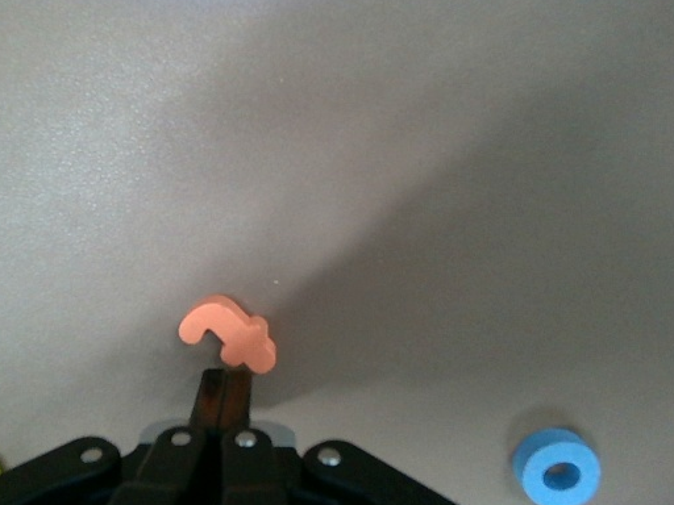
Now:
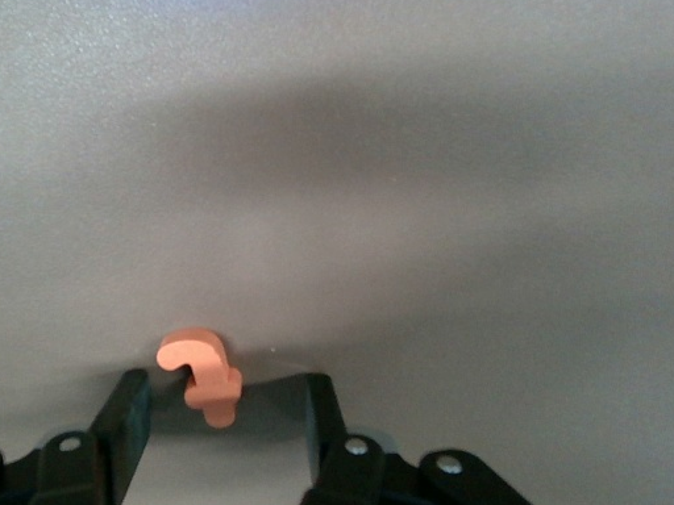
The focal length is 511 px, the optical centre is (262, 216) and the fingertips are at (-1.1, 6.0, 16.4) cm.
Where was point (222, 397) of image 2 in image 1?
[257, 345]
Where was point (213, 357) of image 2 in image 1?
[229, 314]
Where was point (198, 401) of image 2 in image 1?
[233, 356]
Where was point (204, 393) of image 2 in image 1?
[235, 347]
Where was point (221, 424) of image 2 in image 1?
[266, 368]
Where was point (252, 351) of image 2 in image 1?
[264, 295]
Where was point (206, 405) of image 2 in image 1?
[243, 357]
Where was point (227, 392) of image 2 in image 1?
[258, 338]
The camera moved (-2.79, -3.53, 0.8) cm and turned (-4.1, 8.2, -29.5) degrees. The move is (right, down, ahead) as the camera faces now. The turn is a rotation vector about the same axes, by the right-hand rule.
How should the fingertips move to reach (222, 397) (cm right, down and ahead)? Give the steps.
Same point in image 1: (257, 345)
Lens distortion: small
Without the rotation = (257, 345) rotated by (4.1, -8.2, 29.5) degrees = (133, 273)
Shift in y = 273 − 397 = -124 px
Pixels from centre = 273 − 216 = 57 px
Depth = (focal length × move down − pixels from centre × move ahead) / shift = (511 × (-3.53) − 57 × 0.8) / (-124) = (-1803.83 − 45.6) / (-124) = -1849.43 / (-124) = 14.9 cm
Right of the camera = (x − centre x) × depth / focal length = (222 − 262) × 14.9 / 511 = -1.2 cm
Down from the camera = (y − centre y) × depth / focal length = (397 − 216) × 14.9 / 511 = 5.3 cm
From the fingertips = (right, down, depth) − fingertips = (-1.2, 5.3, 14.9) − (-1.1, 6.0, 16.4) = (-0.1, -0.7, -1.5) cm
Is that point where the fingertips would close? yes
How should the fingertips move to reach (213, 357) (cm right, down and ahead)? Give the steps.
Same point in image 1: (229, 314)
Lens distortion: small
Without the rotation = (229, 314) rotated by (4.1, -8.2, 29.5) degrees = (122, 232)
Shift in y = 232 − 357 = -125 px
Pixels from centre = 232 − 216 = 16 px
Depth = (focal length × move down − pixels from centre × move ahead) / shift = (511 × (-3.53) − 16 × 0.8) / (-125) = (-1803.83 − 12.8) / (-125) = -1816.63 / (-125) = 14.5 cm
Right of the camera = (x − centre x) × depth / focal length = (213 − 262) × 14.5 / 511 = -1.4 cm
Down from the camera = (y − centre y) × depth / focal length = (357 − 216) × 14.5 / 511 = 4.0 cm
From the fingertips = (right, down, depth) − fingertips = (-1.4, 4.0, 14.5) − (-1.1, 6.0, 16.4) = (-0.3, -2.0, -1.9) cm
Is that point where the fingertips would close? no
